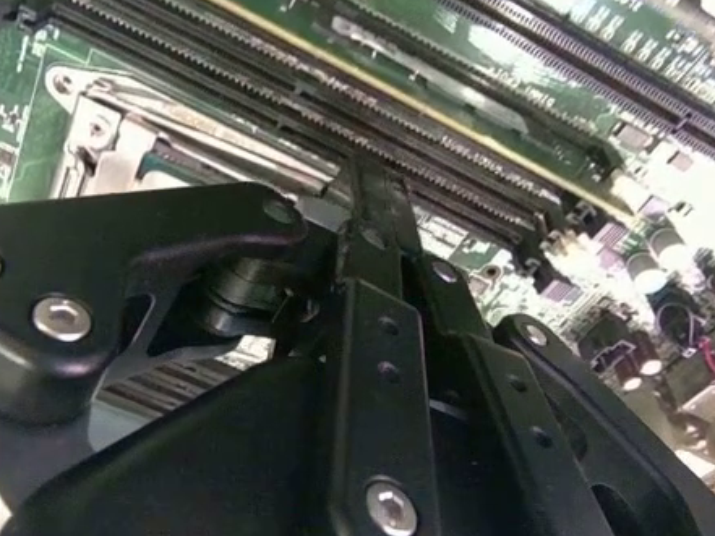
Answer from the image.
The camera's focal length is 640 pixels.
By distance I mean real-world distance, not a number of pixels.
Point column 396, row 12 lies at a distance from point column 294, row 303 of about 7.5 centimeters.
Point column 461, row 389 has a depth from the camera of 9.8 centimeters.
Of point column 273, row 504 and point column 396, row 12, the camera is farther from point column 396, row 12.
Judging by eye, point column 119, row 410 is 23.4 centimeters from the camera.
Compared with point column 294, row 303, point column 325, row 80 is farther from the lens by 4.1 centimeters.
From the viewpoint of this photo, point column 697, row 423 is 19.6 centimeters away.
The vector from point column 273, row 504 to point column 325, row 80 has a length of 11.1 centimeters.
